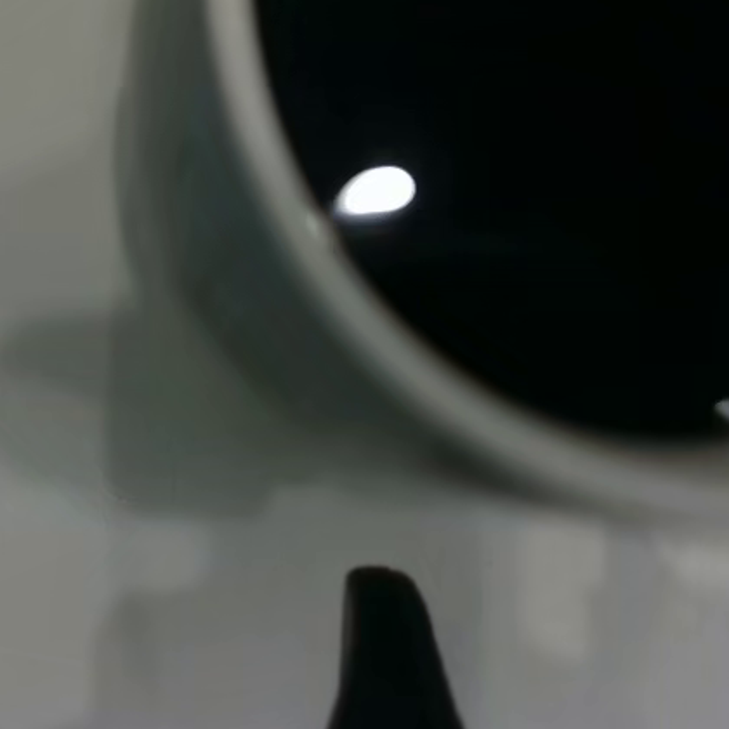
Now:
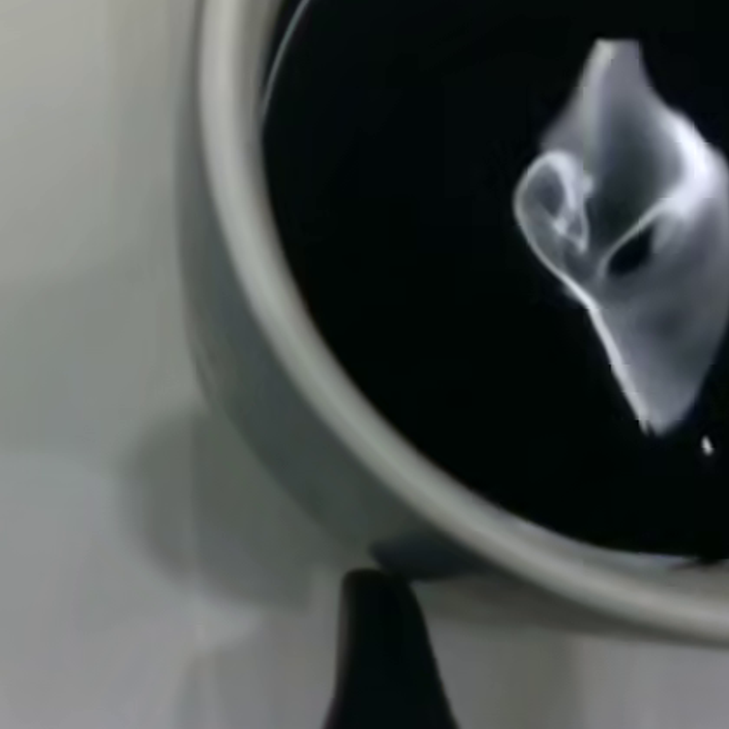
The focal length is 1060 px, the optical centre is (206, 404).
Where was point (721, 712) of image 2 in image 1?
out of view
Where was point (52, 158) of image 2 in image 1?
out of view
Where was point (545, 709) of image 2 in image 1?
out of view
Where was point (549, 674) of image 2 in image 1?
out of view
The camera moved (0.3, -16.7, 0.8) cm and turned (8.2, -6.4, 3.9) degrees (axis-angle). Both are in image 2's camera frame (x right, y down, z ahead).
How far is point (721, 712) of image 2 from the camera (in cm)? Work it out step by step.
Same point in image 1: out of view, so can't triangulate
Estimated depth ≈ 16.9 cm
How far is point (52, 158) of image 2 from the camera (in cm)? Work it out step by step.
Same point in image 1: out of view, so can't triangulate
Estimated depth ≈ 18.8 cm
